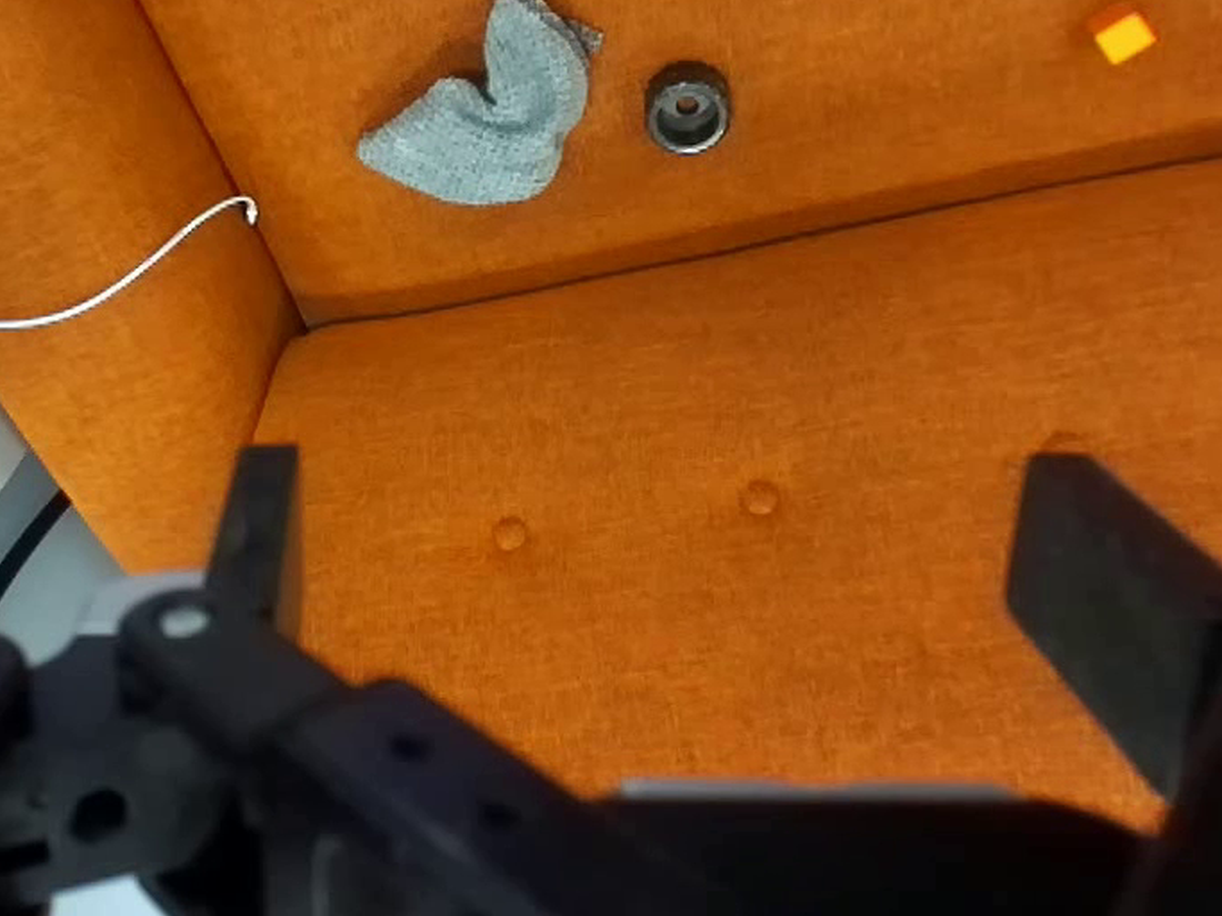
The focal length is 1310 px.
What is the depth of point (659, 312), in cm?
97.9
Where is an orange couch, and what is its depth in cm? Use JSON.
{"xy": [662, 407], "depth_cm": 92.4}
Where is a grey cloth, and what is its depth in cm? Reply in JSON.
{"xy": [471, 147], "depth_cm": 93.0}
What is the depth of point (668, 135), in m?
0.95
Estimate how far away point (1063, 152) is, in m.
0.93
